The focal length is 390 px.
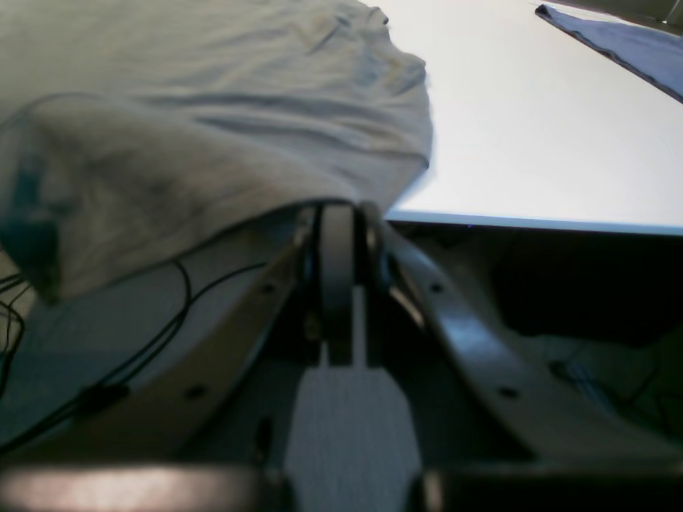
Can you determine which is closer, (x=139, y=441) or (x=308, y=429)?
(x=139, y=441)

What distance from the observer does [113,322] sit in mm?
921

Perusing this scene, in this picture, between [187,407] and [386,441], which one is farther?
[386,441]

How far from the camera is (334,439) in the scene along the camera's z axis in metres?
0.849

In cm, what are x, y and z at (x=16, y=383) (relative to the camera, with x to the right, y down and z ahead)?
(-65.7, 25.8, 78.8)

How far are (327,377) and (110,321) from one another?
1.737 feet

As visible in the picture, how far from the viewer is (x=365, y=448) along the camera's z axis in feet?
2.783

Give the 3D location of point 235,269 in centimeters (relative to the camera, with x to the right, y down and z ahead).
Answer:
(-29.8, 3.9, 110.6)

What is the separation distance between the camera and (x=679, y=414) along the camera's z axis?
1079mm

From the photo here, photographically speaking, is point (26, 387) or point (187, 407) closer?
point (187, 407)

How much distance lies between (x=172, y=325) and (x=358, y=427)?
505 mm

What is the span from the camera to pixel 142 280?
1.018 m

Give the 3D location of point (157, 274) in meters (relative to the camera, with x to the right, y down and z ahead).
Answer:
(-0.488, 0.048, 1.042)

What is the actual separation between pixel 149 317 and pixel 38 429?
29.7 cm

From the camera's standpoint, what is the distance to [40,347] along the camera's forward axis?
0.848m

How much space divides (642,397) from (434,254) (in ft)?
2.355

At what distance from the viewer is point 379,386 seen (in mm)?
955

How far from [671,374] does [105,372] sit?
1.571 metres

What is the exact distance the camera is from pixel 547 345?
1.146 metres

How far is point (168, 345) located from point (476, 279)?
932 mm

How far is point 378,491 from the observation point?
0.795 m
